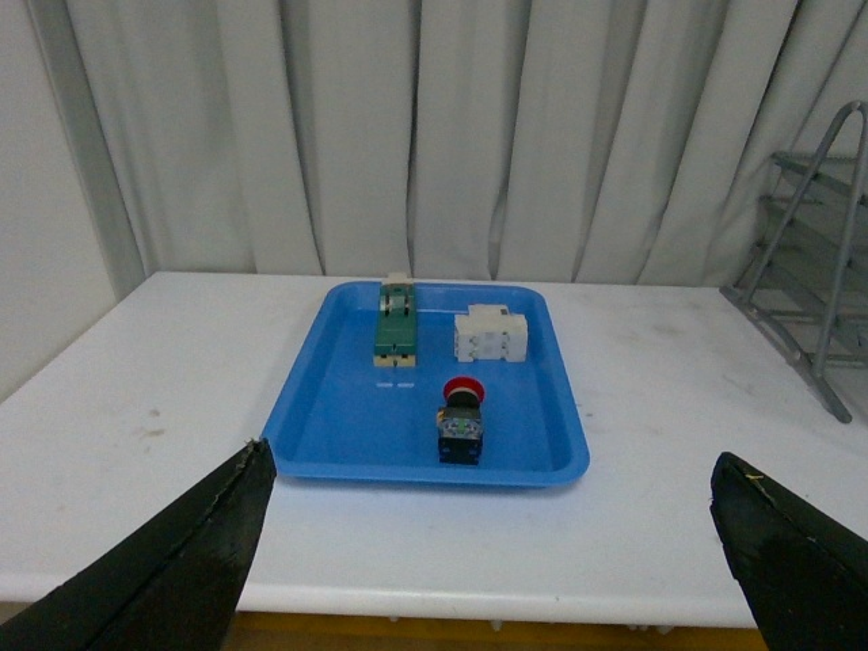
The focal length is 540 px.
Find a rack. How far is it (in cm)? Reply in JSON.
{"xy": [803, 292], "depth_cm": 59.5}
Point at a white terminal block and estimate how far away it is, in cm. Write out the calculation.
Pixel: (490, 332)
Edges: (455, 332), (526, 332)
Size in the image = 526 - 455 = 71 px
Real size: about 7.6 cm
Distance = focal length * real size / size in the image = 540 * 7.6 / 71 = 57.8 cm
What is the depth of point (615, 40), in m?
0.568
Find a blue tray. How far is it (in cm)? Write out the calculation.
Pixel: (350, 419)
Edges: (287, 377), (569, 388)
Size in the image = sqrt((569 - 287)^2 + (388 - 377)^2) = 282 px
Real size: about 25.9 cm
Distance = focal length * real size / size in the image = 540 * 25.9 / 282 = 49.6 cm
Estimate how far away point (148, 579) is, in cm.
6.6
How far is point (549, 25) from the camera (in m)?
0.546
